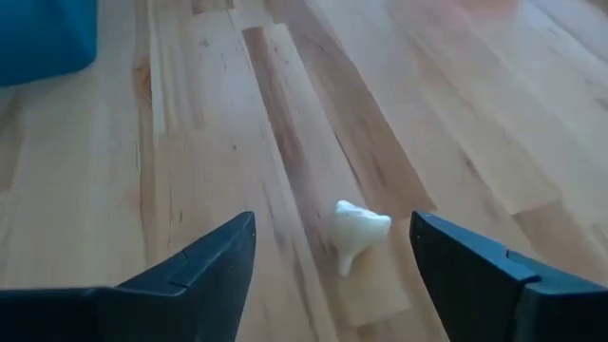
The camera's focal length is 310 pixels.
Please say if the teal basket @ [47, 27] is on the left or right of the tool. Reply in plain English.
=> To reach the teal basket @ [47, 27], the hand has to go left.
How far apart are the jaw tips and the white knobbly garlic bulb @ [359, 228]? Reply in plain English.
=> From the end effector fingertips to the white knobbly garlic bulb @ [359, 228] it is 61 mm.
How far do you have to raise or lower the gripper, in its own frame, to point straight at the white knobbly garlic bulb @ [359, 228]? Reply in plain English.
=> In the tool frame, the vertical correction needed to align with the white knobbly garlic bulb @ [359, 228] is 32 mm down.
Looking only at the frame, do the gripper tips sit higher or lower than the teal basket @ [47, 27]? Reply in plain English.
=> In the frame, the gripper tips appear lower than the teal basket @ [47, 27].
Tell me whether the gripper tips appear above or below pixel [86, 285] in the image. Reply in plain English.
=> In the image, the gripper tips are above pixel [86, 285].
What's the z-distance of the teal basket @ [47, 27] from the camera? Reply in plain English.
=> In camera coordinates, the teal basket @ [47, 27] has a depth of 230 mm.
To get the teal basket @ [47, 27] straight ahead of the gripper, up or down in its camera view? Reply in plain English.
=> In the camera picture, the jaws need to travel toward the teal basket @ [47, 27] by going up.
